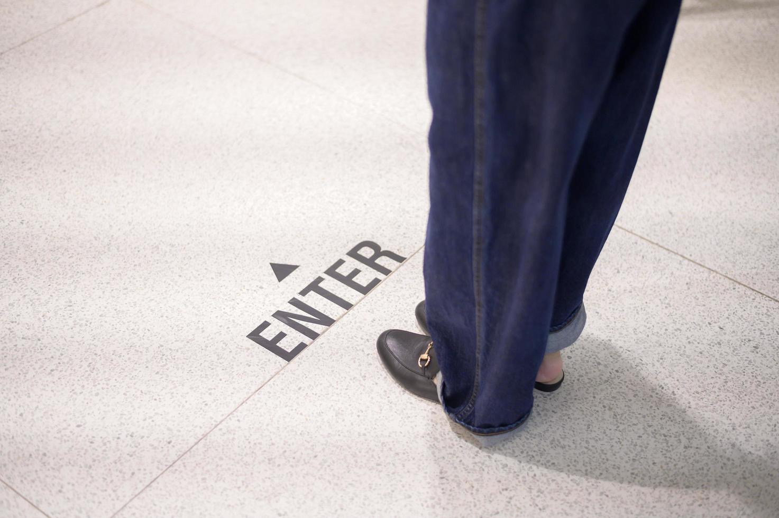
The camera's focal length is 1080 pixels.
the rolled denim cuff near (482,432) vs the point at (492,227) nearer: the point at (492,227)
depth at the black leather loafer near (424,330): 1.7 metres
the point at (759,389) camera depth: 1.6 metres
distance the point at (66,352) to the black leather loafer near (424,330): 0.5 metres
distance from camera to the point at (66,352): 1.6 metres
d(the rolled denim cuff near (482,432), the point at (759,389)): 0.4 metres
